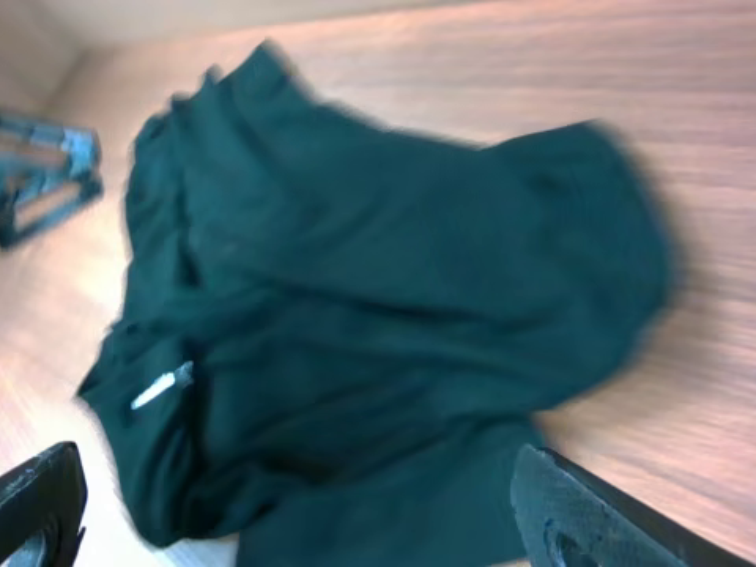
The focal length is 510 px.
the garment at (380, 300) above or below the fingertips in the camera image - above
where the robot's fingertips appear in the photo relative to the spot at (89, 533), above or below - above
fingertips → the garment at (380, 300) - 24.7 cm
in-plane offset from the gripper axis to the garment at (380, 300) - 4.5 cm to the right / 7.9 cm down
